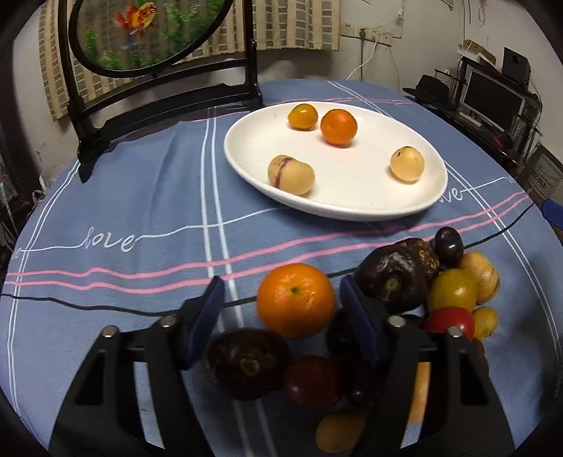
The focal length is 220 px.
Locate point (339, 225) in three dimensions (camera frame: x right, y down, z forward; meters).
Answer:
(0.049, 0.002, 0.176)

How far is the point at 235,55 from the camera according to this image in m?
0.74

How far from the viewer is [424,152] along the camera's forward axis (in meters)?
0.22

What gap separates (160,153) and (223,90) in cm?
16.4

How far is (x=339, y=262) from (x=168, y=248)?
0.14 m

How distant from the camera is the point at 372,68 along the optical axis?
0.88 metres

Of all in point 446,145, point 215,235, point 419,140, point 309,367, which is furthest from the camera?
point 446,145

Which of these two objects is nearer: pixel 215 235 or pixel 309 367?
pixel 309 367

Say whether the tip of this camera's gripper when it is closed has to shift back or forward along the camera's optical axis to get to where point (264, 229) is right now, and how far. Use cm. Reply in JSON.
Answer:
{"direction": "forward", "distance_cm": 4.3}

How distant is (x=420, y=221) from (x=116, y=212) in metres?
0.31

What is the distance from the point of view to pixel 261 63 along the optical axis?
2.631 ft

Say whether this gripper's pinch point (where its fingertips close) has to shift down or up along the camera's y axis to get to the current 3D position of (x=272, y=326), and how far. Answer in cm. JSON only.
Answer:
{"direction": "down", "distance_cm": 2.1}

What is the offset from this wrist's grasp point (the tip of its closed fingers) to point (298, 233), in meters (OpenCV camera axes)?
(0.014, -0.027, 0.039)

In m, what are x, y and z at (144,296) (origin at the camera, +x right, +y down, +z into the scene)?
(-0.101, 0.054, 0.130)

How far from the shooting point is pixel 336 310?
120 millimetres

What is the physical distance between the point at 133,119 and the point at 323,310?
420mm

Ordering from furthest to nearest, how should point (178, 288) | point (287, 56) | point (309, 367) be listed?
point (287, 56) → point (178, 288) → point (309, 367)

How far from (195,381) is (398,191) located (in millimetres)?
236

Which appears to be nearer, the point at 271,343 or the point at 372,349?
the point at 372,349

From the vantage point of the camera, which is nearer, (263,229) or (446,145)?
(263,229)

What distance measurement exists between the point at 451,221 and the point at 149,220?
0.992 feet

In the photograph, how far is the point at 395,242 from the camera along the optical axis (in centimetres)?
16.3

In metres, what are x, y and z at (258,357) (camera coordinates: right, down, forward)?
(-0.012, 0.067, 0.092)

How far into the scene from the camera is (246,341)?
0.10 m

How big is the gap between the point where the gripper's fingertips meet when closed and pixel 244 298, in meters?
0.03

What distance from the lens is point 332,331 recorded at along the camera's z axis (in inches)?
4.33

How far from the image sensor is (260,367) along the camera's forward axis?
90mm
